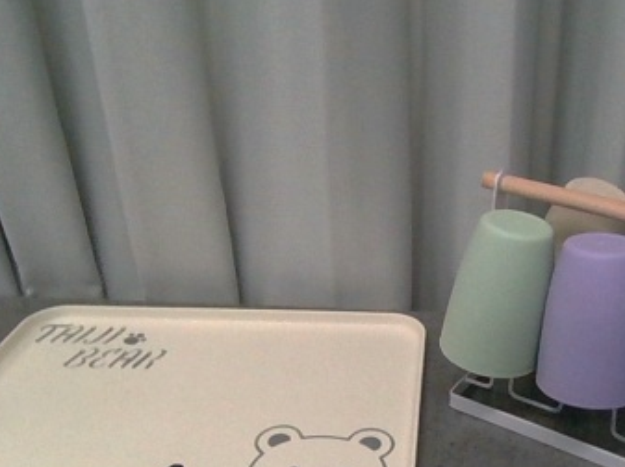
Point [212, 280] is at a depth of 76.3cm.
Looking through the camera, point [455, 97] is about 66.2cm away.
The distance from the camera to point [193, 158] comes out to 70.7cm.
The actual distance between point [319, 188] and point [193, 158] is close to 11.9cm.
Point [277, 152] is at a depth of 69.1cm.
Seen from the camera, point [423, 319] lies at a depth of 71.5cm.
The camera is separated from point [319, 188] by 68.5cm.
